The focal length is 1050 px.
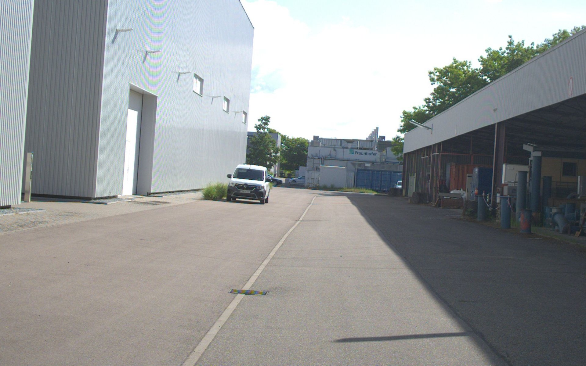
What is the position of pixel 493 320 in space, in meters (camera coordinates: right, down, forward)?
(2.22, 1.54, 11.45)

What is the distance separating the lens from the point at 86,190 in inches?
1383

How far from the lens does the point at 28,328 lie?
9324 mm

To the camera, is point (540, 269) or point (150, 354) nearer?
point (150, 354)

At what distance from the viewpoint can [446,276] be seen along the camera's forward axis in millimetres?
16414

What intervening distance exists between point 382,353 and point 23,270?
6263 mm

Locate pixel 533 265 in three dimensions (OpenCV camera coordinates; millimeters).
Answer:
(4561, 1612, 19697)

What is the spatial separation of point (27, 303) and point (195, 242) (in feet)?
33.4

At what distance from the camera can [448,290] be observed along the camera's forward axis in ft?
47.2

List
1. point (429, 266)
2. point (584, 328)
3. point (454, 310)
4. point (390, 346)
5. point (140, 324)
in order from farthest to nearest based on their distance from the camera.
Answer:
point (429, 266), point (454, 310), point (584, 328), point (140, 324), point (390, 346)

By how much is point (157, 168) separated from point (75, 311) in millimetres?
35738

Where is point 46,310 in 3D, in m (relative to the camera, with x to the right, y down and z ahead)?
(-2.46, 1.30, 10.49)

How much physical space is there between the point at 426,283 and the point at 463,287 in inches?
26.0

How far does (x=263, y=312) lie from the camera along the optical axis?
464 inches

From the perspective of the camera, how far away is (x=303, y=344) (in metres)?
9.68

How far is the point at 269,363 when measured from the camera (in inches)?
338

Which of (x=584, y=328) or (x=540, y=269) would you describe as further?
(x=540, y=269)

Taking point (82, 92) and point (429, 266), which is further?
point (82, 92)

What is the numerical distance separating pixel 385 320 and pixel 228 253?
8441mm

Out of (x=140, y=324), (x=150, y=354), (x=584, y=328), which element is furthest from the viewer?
(x=584, y=328)

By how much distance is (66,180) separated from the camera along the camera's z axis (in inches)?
1384

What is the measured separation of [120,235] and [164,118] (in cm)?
2552

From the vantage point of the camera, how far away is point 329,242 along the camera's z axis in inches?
967
